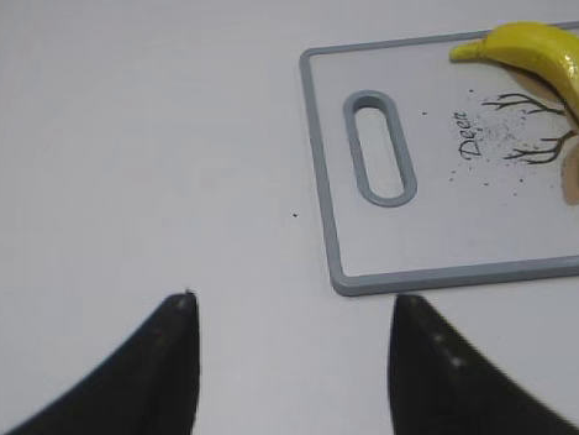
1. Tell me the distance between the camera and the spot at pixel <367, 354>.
Roughly 35.2 centimetres.
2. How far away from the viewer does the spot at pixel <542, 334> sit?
35.6 centimetres, roughly.
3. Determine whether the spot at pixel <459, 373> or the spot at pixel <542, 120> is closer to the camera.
The spot at pixel <459, 373>.
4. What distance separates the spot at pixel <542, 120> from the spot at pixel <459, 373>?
Straight line: 39.4 centimetres.
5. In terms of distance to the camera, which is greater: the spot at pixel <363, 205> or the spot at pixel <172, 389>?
I think the spot at pixel <363, 205>.
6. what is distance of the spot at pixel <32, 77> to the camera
49.9 centimetres from the camera.
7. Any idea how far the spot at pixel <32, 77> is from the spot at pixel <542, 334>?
roughly 42.7 centimetres
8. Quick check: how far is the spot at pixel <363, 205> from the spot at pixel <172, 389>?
Somewhere around 31.3 centimetres.
